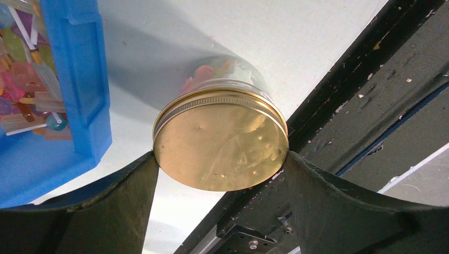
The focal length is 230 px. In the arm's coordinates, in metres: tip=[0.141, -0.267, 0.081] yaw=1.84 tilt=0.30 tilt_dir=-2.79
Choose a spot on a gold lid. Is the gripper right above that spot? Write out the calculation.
Gold lid: at (220, 129)
Going straight down, the gripper lands at: (222, 154)
Offset right in the picture ≈ -0.001 m
Offset up in the picture ≈ 0.028 m
Picture right, in the arm's axes = (cos(yaw), sin(yaw)) = (cos(1.84), sin(1.84)) = (-0.266, 0.964)
Picture up, in the arm's axes = (-sin(yaw), cos(yaw)) = (-0.964, -0.266)
Move = offset right × picture right + offset up × picture up = -0.001 × (-0.266, 0.964) + 0.028 × (-0.964, -0.266) = (-0.027, -0.008) m
New position = tip + move = (0.141, -0.267) + (-0.027, -0.008) = (0.114, -0.275) m
Distance to move = √((-0.027)² + (-0.008)²) = 0.028 m
Lined up (within 0.02 m)? 0.028 ≥ 0.02, so no
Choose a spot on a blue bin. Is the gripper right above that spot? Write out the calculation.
Blue bin: at (41, 163)
Going straight down, the gripper lands at: (222, 154)
Offset right in the picture ≈ -0.133 m
Offset up in the picture ≈ -0.015 m
Picture right, in the arm's axes = (cos(yaw), sin(yaw)) = (cos(1.84), sin(1.84)) = (-0.266, 0.964)
Picture up, in the arm's axes = (-sin(yaw), cos(yaw)) = (-0.964, -0.266)
Move = offset right × picture right + offset up × picture up = -0.133 × (-0.266, 0.964) + (-0.015) × (-0.964, -0.266) = (0.050, -0.124) m
New position = tip + move = (0.141, -0.267) + (0.050, -0.124) = (0.191, -0.391) m
Distance to move = √(0.050² + (-0.124)²) = 0.134 m
Lined up (within 0.02 m)? 0.134 ≥ 0.02, so no
